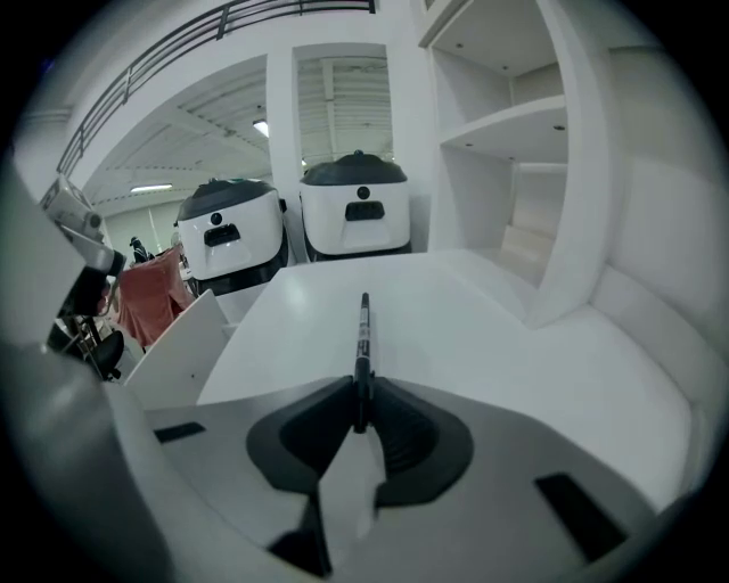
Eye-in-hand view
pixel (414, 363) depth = 14.4 cm
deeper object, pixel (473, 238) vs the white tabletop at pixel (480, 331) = pixel (473, 238)
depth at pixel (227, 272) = 67.5 cm
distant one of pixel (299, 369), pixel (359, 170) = pixel (359, 170)
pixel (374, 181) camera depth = 63.0 cm
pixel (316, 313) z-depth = 21.6 cm
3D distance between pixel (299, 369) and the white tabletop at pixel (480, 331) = 19.1 cm
